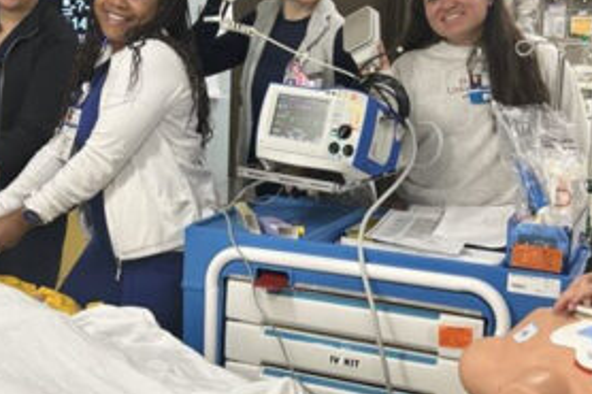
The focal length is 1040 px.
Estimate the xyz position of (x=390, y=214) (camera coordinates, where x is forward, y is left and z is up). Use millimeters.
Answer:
(2129, -193, -34)

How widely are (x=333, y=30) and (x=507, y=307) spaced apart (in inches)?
46.4

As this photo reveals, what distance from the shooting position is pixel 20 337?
5.83ft

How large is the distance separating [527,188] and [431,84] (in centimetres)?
54

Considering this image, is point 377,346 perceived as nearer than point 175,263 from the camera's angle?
Yes

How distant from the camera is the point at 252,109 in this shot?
2.79 m

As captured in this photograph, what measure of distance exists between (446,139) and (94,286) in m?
0.85

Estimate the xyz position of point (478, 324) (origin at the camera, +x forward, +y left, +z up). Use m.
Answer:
(1.84, -0.32, -0.22)

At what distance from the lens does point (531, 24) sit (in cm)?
459

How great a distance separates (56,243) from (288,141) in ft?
3.35

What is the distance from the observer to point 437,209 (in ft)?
7.24

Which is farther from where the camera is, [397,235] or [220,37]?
[220,37]

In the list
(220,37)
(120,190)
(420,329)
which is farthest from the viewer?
(220,37)

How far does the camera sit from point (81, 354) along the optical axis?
1761 mm

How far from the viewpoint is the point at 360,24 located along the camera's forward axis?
2.30 m

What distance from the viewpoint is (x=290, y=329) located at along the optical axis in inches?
79.0

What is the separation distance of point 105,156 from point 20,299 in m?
0.39

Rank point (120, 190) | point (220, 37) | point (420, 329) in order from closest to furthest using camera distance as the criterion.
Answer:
point (420, 329) < point (120, 190) < point (220, 37)

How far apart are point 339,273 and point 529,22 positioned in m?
2.98

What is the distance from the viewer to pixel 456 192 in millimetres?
2276

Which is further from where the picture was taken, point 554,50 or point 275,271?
point 554,50

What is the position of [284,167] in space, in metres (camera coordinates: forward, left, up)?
(2.11, 0.02, 0.06)

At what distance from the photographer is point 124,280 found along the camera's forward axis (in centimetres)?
227
